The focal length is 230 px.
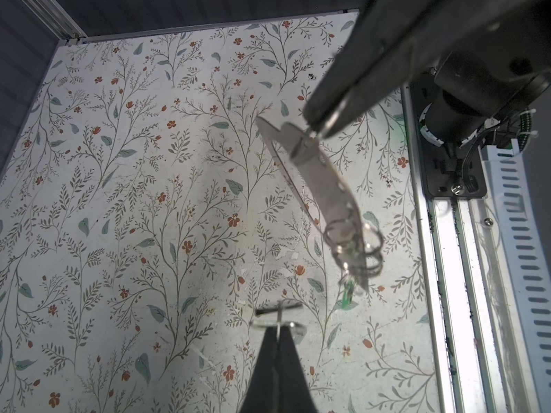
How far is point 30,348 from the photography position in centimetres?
33.0

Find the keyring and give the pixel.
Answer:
[318, 179]

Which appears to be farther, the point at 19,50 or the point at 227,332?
the point at 19,50

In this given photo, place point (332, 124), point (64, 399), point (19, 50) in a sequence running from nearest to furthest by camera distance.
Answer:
point (332, 124), point (64, 399), point (19, 50)

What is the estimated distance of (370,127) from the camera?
0.35m

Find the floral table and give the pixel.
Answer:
(124, 214)

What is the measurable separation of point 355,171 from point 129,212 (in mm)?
354

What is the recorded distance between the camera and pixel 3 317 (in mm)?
350

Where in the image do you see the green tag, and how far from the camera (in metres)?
(348, 301), 0.284 metres

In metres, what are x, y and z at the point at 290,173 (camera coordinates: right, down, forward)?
(0.023, -0.046, 0.351)

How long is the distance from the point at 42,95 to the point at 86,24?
0.706ft

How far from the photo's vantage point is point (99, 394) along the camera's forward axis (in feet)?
0.98

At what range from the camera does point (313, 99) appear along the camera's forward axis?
0.06 metres

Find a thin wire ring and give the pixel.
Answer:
[372, 239]

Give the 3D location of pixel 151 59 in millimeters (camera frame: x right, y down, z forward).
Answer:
(-248, -276, 469)

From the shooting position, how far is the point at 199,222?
0.35 meters

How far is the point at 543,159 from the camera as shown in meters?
0.30

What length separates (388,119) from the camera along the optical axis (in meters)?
0.35

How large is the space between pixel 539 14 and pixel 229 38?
484 millimetres

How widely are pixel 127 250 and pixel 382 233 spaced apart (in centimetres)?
36.7

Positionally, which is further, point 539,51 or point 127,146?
point 127,146
